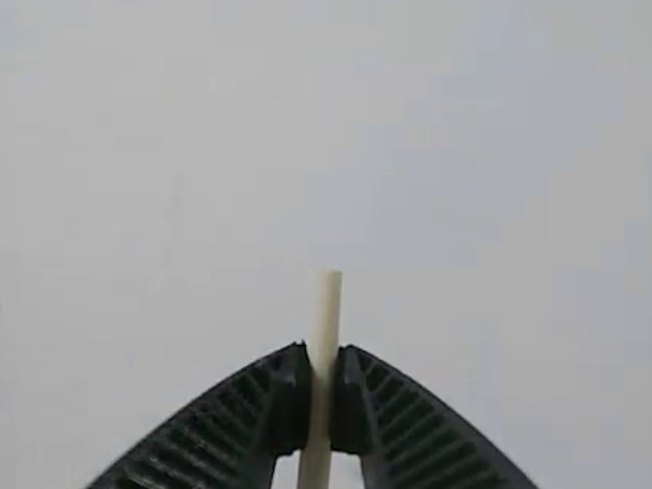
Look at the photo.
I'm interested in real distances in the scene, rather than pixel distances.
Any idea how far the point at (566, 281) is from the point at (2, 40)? About 44.1 centimeters
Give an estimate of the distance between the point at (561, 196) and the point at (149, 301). About 28.7 centimeters
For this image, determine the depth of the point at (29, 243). About 52.7 centimeters
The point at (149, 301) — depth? About 48.4 centimeters
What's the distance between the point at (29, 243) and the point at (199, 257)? About 15.1 centimeters
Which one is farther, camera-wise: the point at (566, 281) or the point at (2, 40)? The point at (2, 40)
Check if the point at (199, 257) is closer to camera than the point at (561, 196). No
